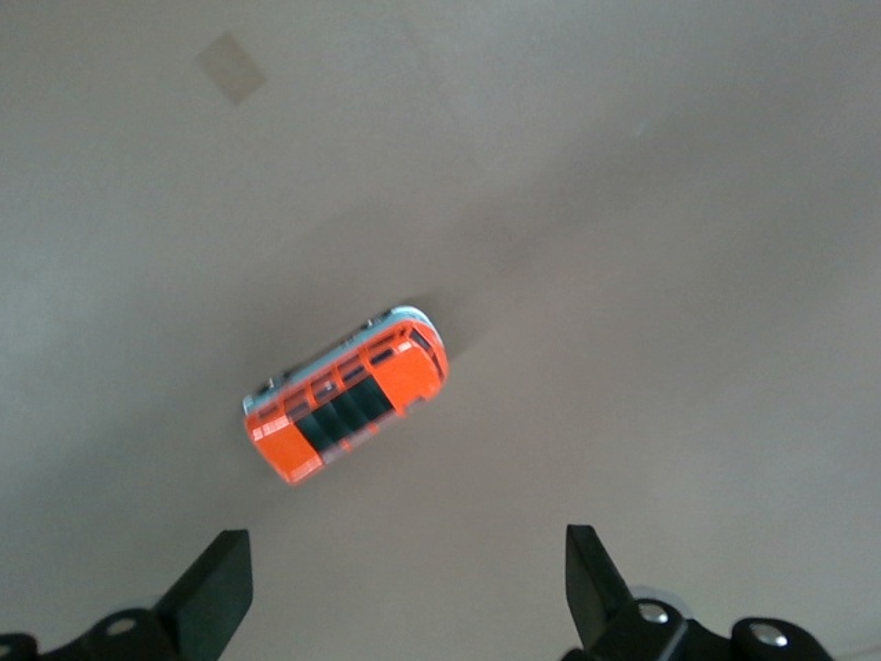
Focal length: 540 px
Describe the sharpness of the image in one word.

Soft

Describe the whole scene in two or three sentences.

A small orange toy van with a light blue lower body and a dark panel on its roof sits on a plain grey surface. Two black gripper fingers reach in from the bottom corners of the view. A faint tan square mark is visible on the surface towards the upper left.

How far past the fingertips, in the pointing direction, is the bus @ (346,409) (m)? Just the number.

0.131

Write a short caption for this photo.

Toy van on a grey surface

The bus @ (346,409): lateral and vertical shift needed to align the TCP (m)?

left: 0.044, up: 0.010

